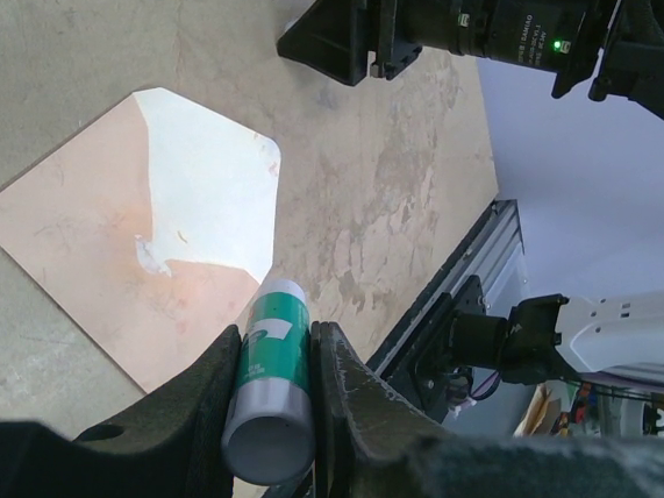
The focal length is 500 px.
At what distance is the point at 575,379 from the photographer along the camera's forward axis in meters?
0.519

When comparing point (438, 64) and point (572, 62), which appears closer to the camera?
point (572, 62)

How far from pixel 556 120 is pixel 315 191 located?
0.459m

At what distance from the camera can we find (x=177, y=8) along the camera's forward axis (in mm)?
313

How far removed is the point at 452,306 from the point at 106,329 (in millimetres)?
452

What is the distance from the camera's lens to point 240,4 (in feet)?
1.165

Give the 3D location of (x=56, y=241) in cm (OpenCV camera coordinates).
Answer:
(-14.4, -0.4, 25.4)

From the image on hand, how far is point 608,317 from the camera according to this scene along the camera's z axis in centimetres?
48.9

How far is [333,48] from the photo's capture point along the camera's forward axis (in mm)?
358

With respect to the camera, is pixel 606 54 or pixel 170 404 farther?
pixel 606 54

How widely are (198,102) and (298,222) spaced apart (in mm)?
128

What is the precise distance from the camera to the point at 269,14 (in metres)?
0.378

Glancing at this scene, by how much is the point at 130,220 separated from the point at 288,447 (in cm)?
27.6

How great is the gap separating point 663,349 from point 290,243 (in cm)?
34.6

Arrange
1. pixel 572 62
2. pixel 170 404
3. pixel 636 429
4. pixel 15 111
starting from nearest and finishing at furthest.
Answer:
pixel 170 404 → pixel 15 111 → pixel 572 62 → pixel 636 429

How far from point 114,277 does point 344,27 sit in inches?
8.82

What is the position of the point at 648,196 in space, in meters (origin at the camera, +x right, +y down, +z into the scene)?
(0.437, -0.073, 0.702)

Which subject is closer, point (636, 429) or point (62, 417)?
point (62, 417)

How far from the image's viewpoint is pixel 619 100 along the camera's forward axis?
66.0cm

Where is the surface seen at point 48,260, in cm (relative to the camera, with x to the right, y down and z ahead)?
(-14.7, 0.6, 25.1)

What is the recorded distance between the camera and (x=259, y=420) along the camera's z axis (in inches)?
3.50

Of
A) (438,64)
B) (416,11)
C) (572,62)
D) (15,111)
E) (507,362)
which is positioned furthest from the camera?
(438,64)

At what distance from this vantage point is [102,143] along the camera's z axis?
10.79 inches
